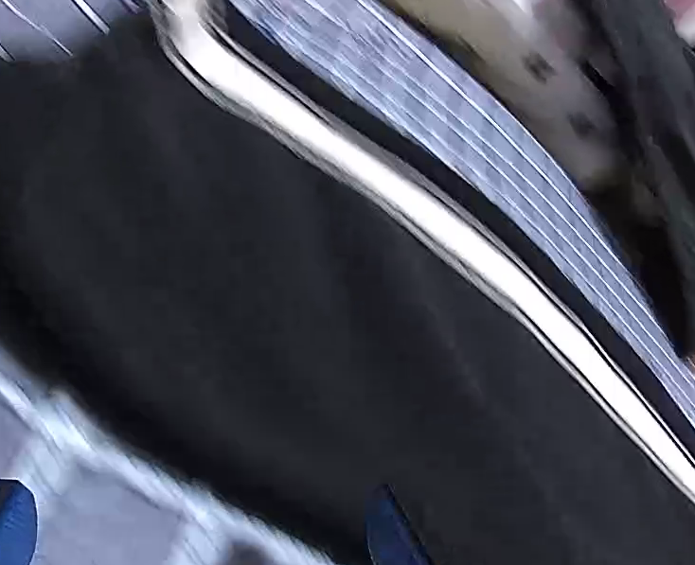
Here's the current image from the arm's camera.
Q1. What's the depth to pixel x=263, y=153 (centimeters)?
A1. 21.3 cm

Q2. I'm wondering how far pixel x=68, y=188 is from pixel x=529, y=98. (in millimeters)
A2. 592 mm

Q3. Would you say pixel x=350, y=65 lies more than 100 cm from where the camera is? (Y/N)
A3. N

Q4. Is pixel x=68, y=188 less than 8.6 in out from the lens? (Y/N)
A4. Y

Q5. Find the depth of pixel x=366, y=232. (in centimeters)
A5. 22.2 cm

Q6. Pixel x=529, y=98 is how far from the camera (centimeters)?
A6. 62.8 cm

